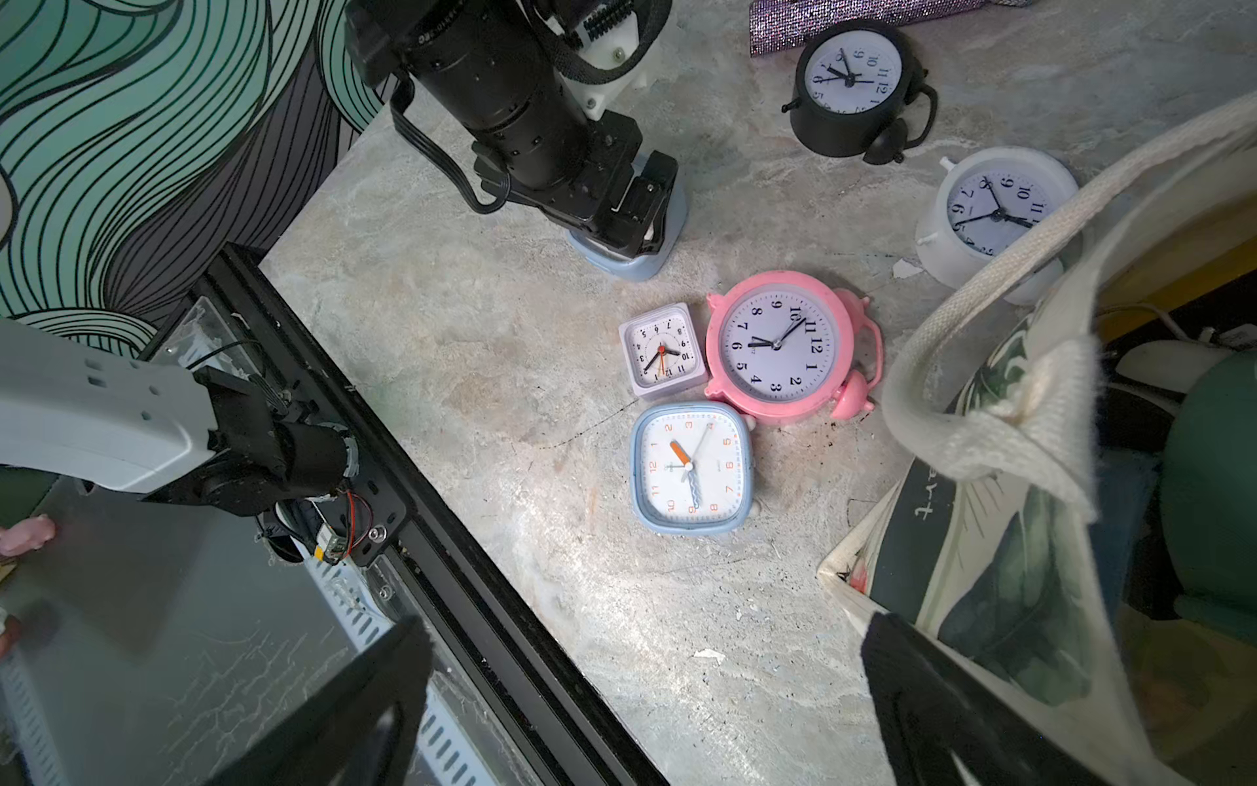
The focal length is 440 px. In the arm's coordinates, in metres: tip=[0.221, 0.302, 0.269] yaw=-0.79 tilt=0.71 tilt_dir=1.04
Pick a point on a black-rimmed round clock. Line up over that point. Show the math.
Black-rimmed round clock: at (857, 74)
Where the gripper would land: (715, 535)
Gap right in the image ≈ 0.124 m
Gap up in the image ≈ 0.335 m
Image right, in the arm's axes = (cos(yaw), sin(yaw)) = (cos(-0.79), sin(-0.79)) = (0.704, -0.710)
Image up, in the arm's axes = (-sin(yaw), cos(yaw)) = (0.710, 0.704)
Move = gap right · image right + gap up · image up = 0.124 · (0.704, -0.710) + 0.335 · (0.710, 0.704) = (0.325, 0.148) m
New position = tip + move = (0.221, 0.302) + (0.325, 0.148) = (0.546, 0.450) m
Distance to move = √(0.325² + 0.148²) = 0.357 m
Lined up before the move (within 0.02 m)? 0.357 ≥ 0.02, so no
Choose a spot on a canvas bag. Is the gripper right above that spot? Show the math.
Canvas bag: at (1023, 437)
Where the gripper would land: (715, 535)
Gap right in the image ≈ 0.085 m
Gap up in the image ≈ 0.041 m
Image right, in the arm's axes = (cos(yaw), sin(yaw)) = (cos(-0.79), sin(-0.79)) = (0.704, -0.710)
Image up, in the arm's axes = (-sin(yaw), cos(yaw)) = (0.710, 0.704)
Move = gap right · image right + gap up · image up = 0.085 · (0.704, -0.710) + 0.041 · (0.710, 0.704) = (0.089, -0.031) m
New position = tip + move = (0.221, 0.302) + (0.089, -0.031) = (0.310, 0.271) m
Distance to move = √(0.089² + (-0.031)²) = 0.094 m
Lined up (within 0.02 m)? 0.094 ≥ 0.02, so no
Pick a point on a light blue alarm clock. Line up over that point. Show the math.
Light blue alarm clock: at (691, 437)
Where the gripper would land: (715, 535)
Gap right in the image ≈ -0.014 m
Gap up in the image ≈ 0.069 m
Image right, in the arm's axes = (cos(yaw), sin(yaw)) = (cos(-0.79), sin(-0.79)) = (0.704, -0.710)
Image up, in the arm's axes = (-sin(yaw), cos(yaw)) = (0.710, 0.704)
Move = gap right · image right + gap up · image up = -0.014 · (0.704, -0.710) + 0.069 · (0.710, 0.704) = (0.039, 0.059) m
New position = tip + move = (0.221, 0.302) + (0.039, 0.059) = (0.260, 0.361) m
Distance to move = √(0.039² + 0.059²) = 0.071 m
Lined up before the move (within 0.02 m)? 0.071 ≥ 0.02, so no
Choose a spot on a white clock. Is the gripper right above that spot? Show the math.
White clock: at (1005, 187)
Where the gripper would land: (715, 535)
Gap right in the image ≈ 0.212 m
Gap up in the image ≈ 0.229 m
Image right, in the arm's axes = (cos(yaw), sin(yaw)) = (cos(-0.79), sin(-0.79)) = (0.704, -0.710)
Image up, in the arm's axes = (-sin(yaw), cos(yaw)) = (0.710, 0.704)
Move = gap right · image right + gap up · image up = 0.212 · (0.704, -0.710) + 0.229 · (0.710, 0.704) = (0.312, 0.011) m
New position = tip + move = (0.221, 0.302) + (0.312, 0.011) = (0.533, 0.313) m
Distance to move = √(0.312² + 0.011²) = 0.312 m
Lined up (within 0.02 m)? 0.312 ≥ 0.02, so no
